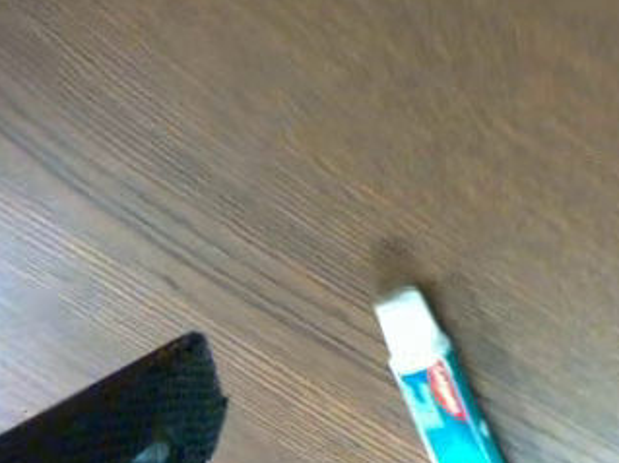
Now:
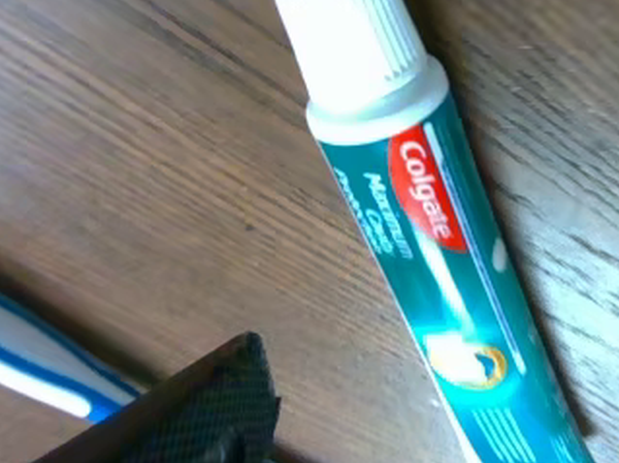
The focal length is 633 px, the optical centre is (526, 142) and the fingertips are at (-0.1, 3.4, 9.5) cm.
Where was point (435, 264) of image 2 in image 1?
[454, 430]
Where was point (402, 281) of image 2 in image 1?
[439, 444]
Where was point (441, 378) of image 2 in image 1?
out of view
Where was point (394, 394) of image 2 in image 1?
out of view
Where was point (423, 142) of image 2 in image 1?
[444, 367]
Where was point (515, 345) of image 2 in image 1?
out of view
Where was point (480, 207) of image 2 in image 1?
[471, 402]
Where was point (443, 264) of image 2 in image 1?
[457, 429]
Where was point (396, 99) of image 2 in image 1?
[431, 346]
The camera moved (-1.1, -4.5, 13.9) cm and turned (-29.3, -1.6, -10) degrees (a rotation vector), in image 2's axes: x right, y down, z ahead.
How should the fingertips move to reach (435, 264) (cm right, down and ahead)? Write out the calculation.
In image 1: (454, 430)
Lens distortion: small
Corrected for the turn = (454, 430) rotated by (29.3, 1.6, 10) degrees = (460, 76)
Shift in y = 76 − 264 = -188 px
Pixels from centre = 76 − 142 = -66 px
Depth = (focal length × move down − pixels from centre × move ahead) ÷ shift = (633 × (-4.5) − (-66) × 13.9) ÷ (-188) = (-2848.5 − (-917.4)) ÷ (-188) = -1931.1 ÷ (-188) = 10.3 cm
Right of the camera = (x − centre x) × depth ÷ focal length = (435 − 526) × 10.3 ÷ 633 = -1.5 cm
Down from the camera = (y − centre y) × depth ÷ focal length = (264 − 142) × 10.3 ÷ 633 = 2.0 cm
Offset = (right, down, depth) − fingertips = (-1.5, 2.0, 10.3) − (-0.1, 3.4, 9.5) = (-1.4, -1.4, 0.8) cm
Would closing now pinch that exact spot? maybe
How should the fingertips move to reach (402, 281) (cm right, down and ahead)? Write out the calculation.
In image 1: (439, 444)
Lens distortion: small
Corrected for the turn = (439, 444) rotated by (29.3, 1.6, 10) degrees = (445, 85)
Shift in y = 85 − 281 = -196 px
Pixels from centre = 85 − 142 = -57 px
Depth = (focal length × move down − pixels from centre × move ahead) ÷ shift = (633 × (-4.5) − (-57) × 13.9) ÷ (-196) = (-2848.5 − (-792.3)) ÷ (-196) = -2056.2 ÷ (-196) = 10.5 cm
Right of the camera = (x − centre x) × depth ÷ focal length = (402 − 526) × 10.5 ÷ 633 = -2.1 cm
Down from the camera = (y − centre y) × depth ÷ focal length = (281 − 142) × 10.5 ÷ 633 = 2.3 cm
Offset = (right, down, depth) − fingertips = (-2.1, 2.3, 10.5) − (-0.1, 3.4, 9.5) = (-2.0, -1.1, 1.0) cm
Would closing now pinch that exact spot? maybe
